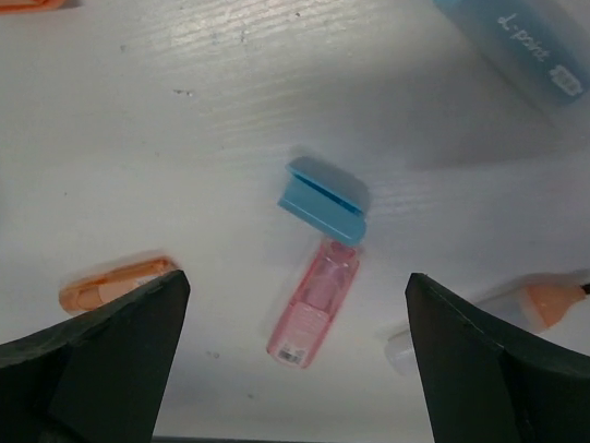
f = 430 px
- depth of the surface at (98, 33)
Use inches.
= 7.4
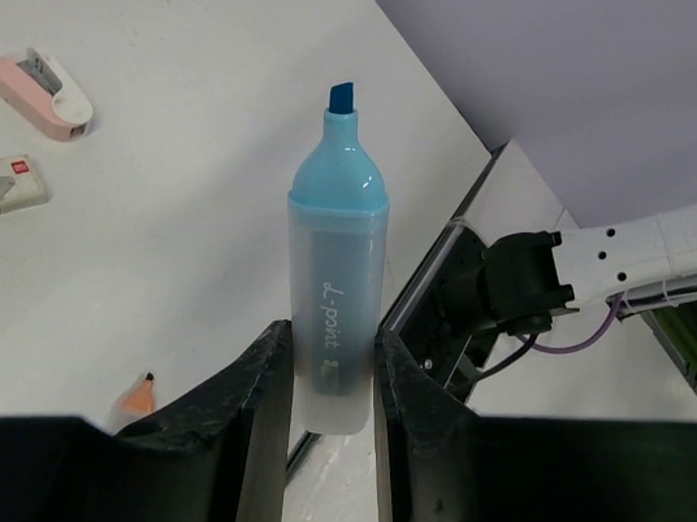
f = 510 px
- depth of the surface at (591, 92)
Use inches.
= 24.6
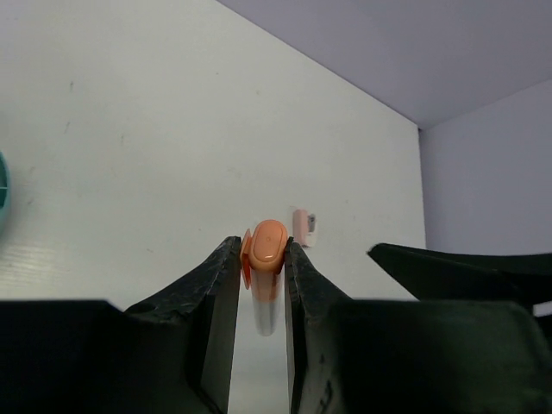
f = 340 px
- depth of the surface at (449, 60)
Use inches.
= 28.1
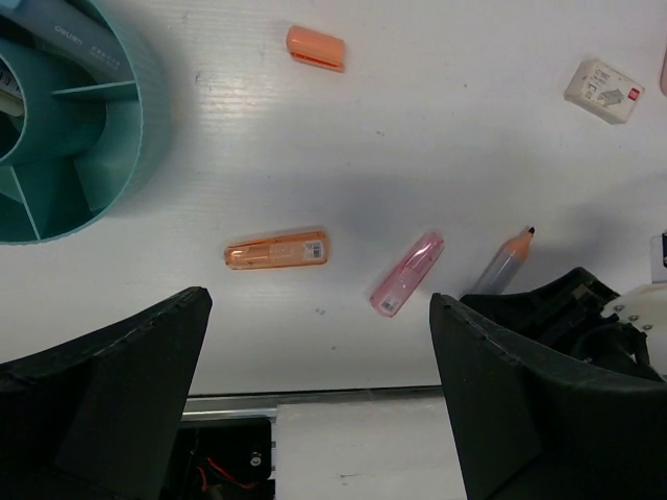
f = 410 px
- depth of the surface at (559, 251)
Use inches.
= 15.1
